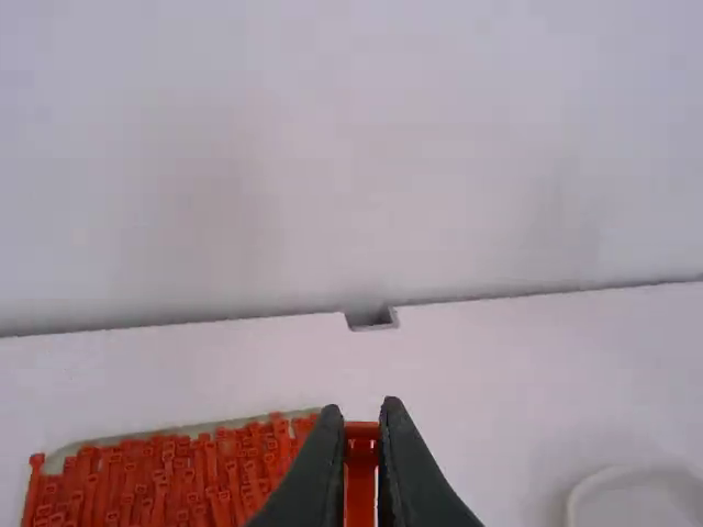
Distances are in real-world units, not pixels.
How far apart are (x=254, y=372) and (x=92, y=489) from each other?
0.538 feet

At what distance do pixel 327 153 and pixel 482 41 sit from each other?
0.16m

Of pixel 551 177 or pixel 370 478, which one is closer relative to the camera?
pixel 370 478

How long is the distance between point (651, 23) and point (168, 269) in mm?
519

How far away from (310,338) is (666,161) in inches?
19.32

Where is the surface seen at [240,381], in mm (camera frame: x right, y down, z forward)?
(-123, 116, 436)

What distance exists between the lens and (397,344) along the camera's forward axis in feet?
1.69

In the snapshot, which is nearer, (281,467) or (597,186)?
(281,467)

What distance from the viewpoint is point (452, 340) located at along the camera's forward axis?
0.54 metres

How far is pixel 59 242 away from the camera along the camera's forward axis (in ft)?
1.24

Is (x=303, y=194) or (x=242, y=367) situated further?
(x=242, y=367)

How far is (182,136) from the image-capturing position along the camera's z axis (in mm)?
344

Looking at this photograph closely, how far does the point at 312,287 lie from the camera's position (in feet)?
1.68

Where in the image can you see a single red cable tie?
[361, 483]

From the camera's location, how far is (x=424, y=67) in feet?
1.19

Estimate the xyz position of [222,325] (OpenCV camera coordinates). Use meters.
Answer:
(-0.154, 0.065, 0.477)

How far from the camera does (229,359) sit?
0.45 meters

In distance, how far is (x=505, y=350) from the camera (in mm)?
547
